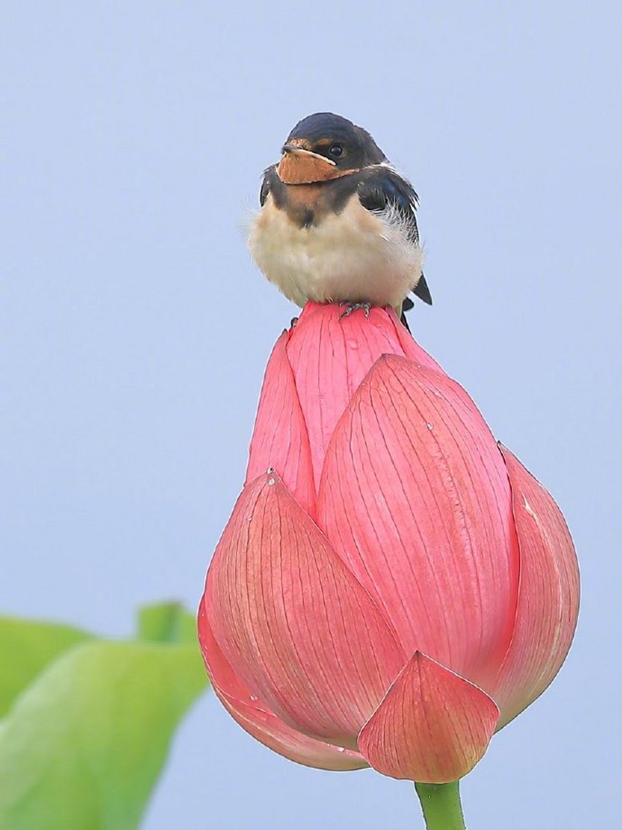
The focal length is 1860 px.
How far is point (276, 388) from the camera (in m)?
0.606
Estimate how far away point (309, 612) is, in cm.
56.0
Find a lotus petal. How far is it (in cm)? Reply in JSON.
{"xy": [425, 515], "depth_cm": 56.6}
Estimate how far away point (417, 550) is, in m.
0.563
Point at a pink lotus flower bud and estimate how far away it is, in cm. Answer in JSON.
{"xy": [381, 562], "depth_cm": 56.4}
